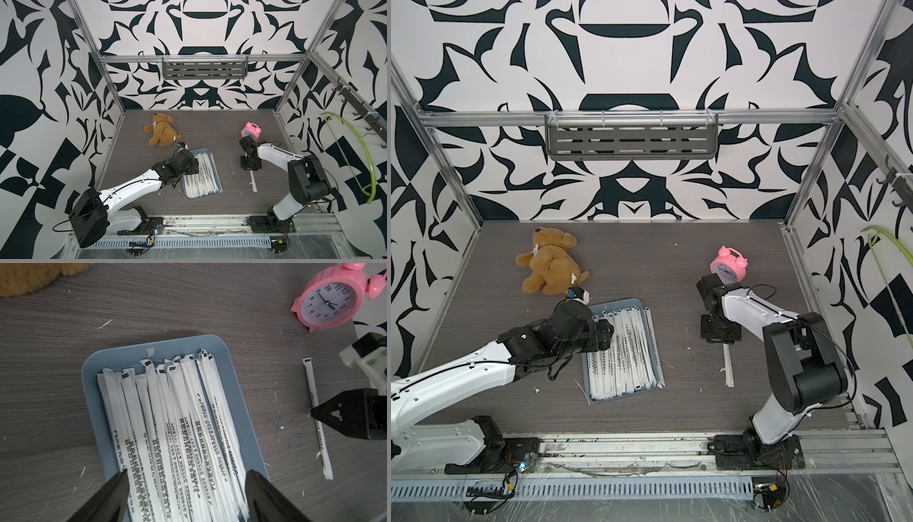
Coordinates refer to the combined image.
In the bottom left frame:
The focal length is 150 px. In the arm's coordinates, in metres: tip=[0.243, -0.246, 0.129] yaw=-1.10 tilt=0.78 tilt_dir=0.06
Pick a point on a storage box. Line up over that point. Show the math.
Storage box: at (231, 386)
Spot straight below the gripper: (152, 457)
Gap right in the image ≈ 0.112 m
Gap up in the image ≈ 0.092 m
Image right, in the arm's axes = (cos(yaw), sin(yaw)) = (cos(-1.10), sin(-1.10)) = (0.454, -0.891)
Image up, in the arm's axes = (-sin(yaw), cos(yaw)) = (0.891, 0.454)
Move = gap right · image right + gap up · image up = 0.112 · (0.454, -0.891) + 0.092 · (0.891, 0.454) = (0.133, -0.058) m
New position = tip + move = (0.243, -0.246) + (0.133, -0.058) = (0.376, -0.304) m
Distance to move = √(0.133² + (-0.058)²) = 0.145 m
Already lined up (within 0.02 m)? 0.145 ≥ 0.02, so no
